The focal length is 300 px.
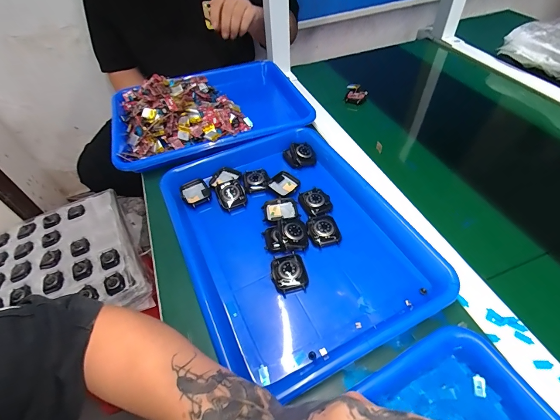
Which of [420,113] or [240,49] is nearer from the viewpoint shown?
[420,113]

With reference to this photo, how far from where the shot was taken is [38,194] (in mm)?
1122

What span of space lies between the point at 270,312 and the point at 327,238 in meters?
0.111

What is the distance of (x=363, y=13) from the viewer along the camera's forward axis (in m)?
1.180

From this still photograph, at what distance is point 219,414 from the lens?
200 mm

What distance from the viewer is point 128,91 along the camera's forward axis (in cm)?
57.5

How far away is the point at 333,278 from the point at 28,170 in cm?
123.6

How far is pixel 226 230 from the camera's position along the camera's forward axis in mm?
401

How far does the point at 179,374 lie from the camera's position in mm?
229

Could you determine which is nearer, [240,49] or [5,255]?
[5,255]

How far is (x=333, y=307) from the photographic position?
1.052ft

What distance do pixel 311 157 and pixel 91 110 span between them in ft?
3.189

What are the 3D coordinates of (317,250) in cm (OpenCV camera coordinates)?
(4.5, 4.8, 36.4)

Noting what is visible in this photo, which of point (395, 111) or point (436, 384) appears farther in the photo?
point (395, 111)

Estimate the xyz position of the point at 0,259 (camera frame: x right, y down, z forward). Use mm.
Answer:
(-621, 111, 676)

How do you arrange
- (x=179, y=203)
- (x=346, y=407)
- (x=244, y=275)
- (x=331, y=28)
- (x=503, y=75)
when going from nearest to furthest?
1. (x=346, y=407)
2. (x=244, y=275)
3. (x=179, y=203)
4. (x=503, y=75)
5. (x=331, y=28)

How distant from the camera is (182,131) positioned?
488mm

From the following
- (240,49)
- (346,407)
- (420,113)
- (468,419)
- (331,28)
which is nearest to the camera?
(346,407)

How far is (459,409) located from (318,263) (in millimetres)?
179

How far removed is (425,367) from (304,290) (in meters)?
0.129

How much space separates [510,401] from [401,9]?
138.8cm

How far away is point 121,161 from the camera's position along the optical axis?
454mm

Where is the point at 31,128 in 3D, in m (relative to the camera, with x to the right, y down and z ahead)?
(-0.894, -0.294, 1.092)
